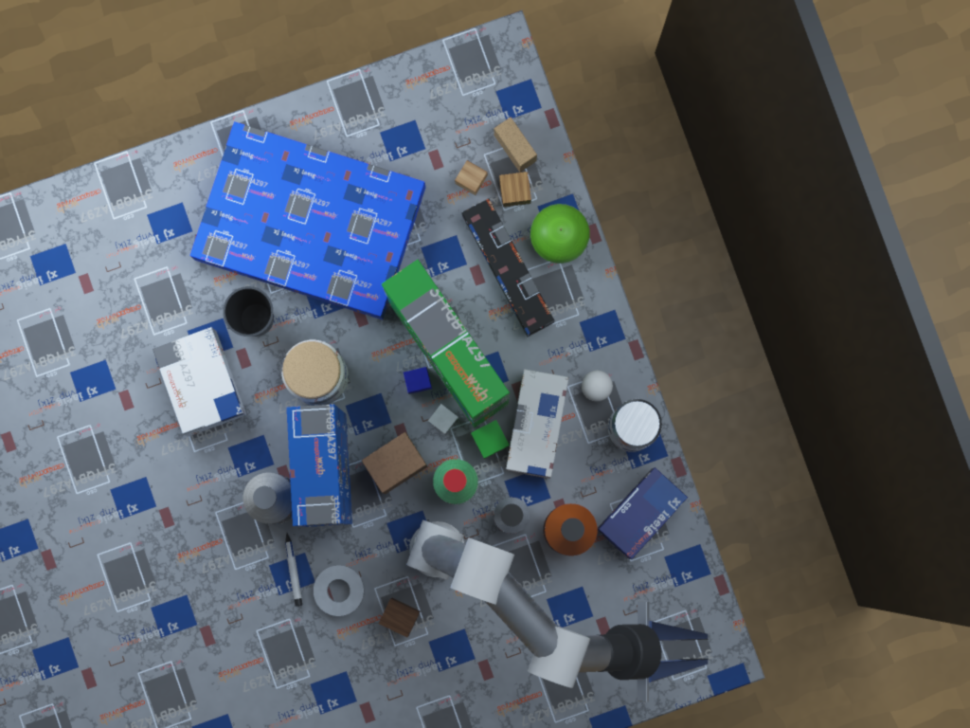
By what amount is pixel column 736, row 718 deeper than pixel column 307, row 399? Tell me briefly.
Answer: I'd say 0.79 m.
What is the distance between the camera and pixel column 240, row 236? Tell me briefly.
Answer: Approximately 3.07 m.
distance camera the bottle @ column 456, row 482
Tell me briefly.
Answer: Close to 2.92 m.
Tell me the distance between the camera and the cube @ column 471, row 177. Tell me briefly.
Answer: Depth: 3.10 m.
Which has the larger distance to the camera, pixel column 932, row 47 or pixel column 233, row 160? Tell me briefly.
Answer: Pixel column 932, row 47, by depth.
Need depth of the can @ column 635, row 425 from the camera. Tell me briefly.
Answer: 2.98 m, roughly.
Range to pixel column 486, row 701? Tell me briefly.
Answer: Pixel column 486, row 701 sits about 3.08 m away.
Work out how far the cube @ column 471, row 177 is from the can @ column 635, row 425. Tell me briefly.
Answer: 0.42 m or so.
